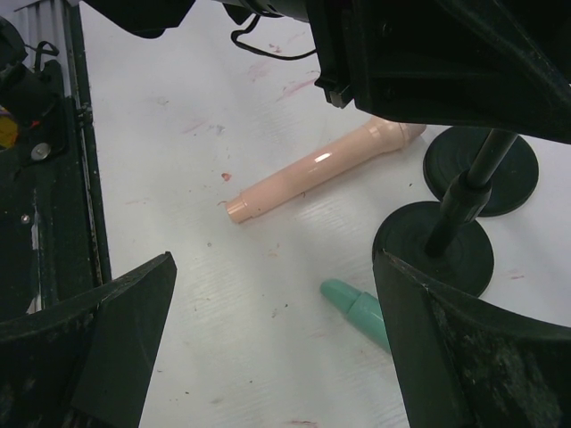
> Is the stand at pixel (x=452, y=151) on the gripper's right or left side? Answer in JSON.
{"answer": "right"}
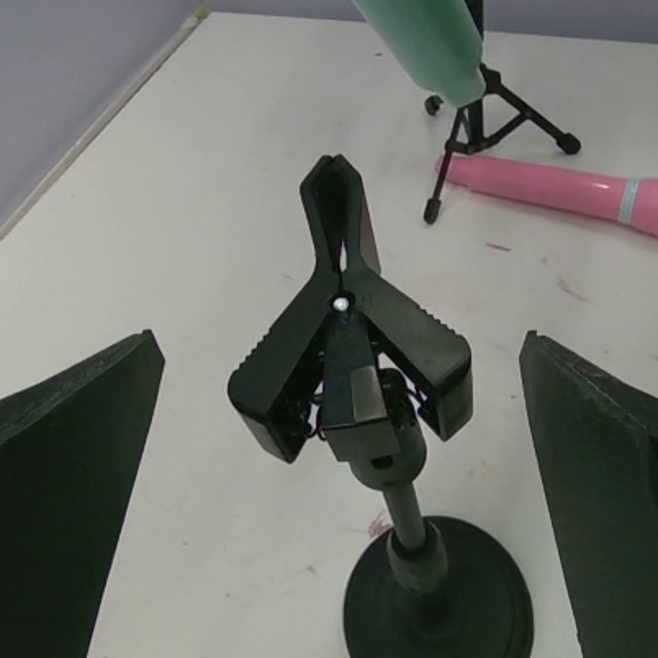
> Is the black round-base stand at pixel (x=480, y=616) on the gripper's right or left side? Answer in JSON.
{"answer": "right"}
